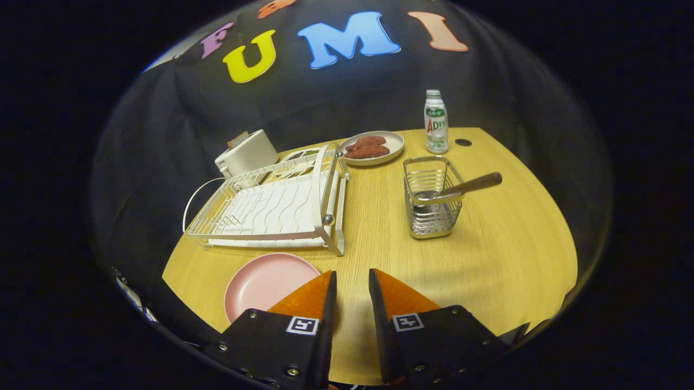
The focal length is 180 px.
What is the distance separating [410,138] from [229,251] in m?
0.629

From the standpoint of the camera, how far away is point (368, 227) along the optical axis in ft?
0.974

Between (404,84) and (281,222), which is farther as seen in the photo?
(404,84)

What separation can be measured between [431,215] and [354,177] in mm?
240

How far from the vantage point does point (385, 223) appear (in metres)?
0.292

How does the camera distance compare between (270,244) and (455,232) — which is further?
(270,244)

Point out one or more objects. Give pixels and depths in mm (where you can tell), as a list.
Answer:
- basket (431, 208): 252 mm
- spoon (466, 186): 159 mm
- bottle (436, 122): 354 mm
- plate (260, 281): 234 mm
- table (504, 254)
- toaster (246, 153): 482 mm

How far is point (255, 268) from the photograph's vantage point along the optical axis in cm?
24.8

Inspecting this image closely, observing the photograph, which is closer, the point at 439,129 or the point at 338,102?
the point at 439,129

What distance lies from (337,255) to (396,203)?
0.496 ft

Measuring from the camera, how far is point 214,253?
0.317 meters

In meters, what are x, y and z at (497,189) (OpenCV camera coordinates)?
(0.295, -0.028, 0.272)

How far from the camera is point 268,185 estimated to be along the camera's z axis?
48.5cm

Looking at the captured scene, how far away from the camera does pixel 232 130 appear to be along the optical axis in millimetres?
675

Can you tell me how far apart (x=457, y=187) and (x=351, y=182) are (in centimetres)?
27.4

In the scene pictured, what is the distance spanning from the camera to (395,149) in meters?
0.475

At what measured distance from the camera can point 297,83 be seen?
51.8 centimetres

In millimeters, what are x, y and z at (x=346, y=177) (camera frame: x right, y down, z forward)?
(-14, -67, 416)
